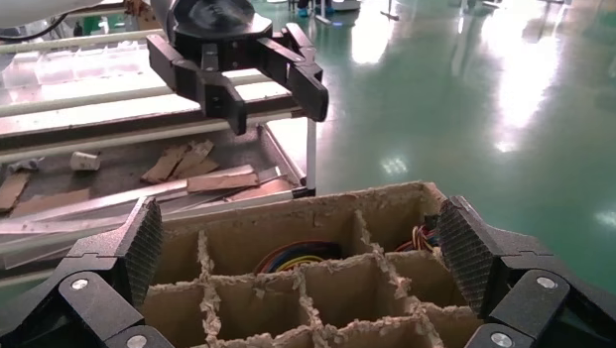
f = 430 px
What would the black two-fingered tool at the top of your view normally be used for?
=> Gripping and picking up objects
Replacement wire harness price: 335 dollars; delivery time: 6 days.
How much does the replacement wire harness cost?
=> 335 dollars
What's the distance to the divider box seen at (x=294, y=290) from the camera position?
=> 17.0 in
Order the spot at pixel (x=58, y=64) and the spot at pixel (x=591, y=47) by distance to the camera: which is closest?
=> The spot at pixel (x=58, y=64)
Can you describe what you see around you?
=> I'm looking down at a brown box split into compartments, with bundles of coloured wires in a couple of them. Another black robot gripper hangs above, next to a metal rack or workbench holding scraps of brown material. Behind that is a shiny green floor that looks like part of a factory or workshop.
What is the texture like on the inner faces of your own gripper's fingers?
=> They're covered in a fine, bumpy grid-like texture.
